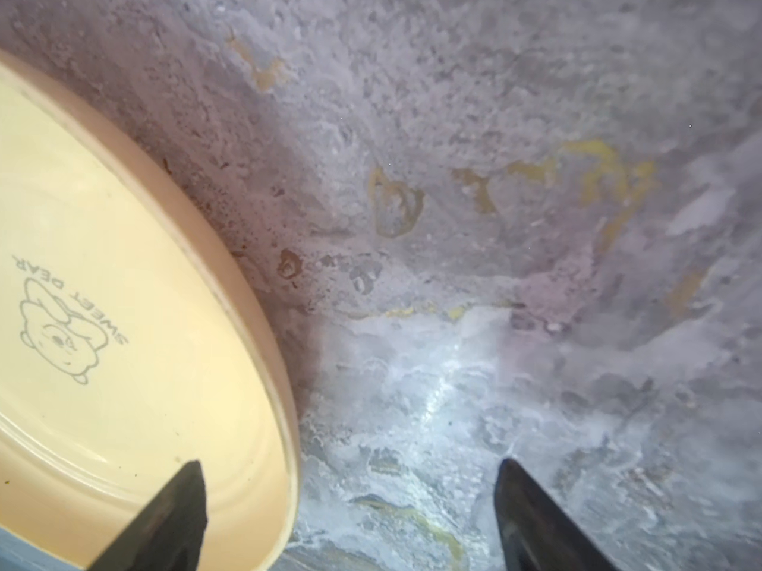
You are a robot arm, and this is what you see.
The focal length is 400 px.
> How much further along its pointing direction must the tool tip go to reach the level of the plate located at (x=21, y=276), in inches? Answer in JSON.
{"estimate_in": 2.3}
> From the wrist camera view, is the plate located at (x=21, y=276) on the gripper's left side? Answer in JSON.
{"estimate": true}
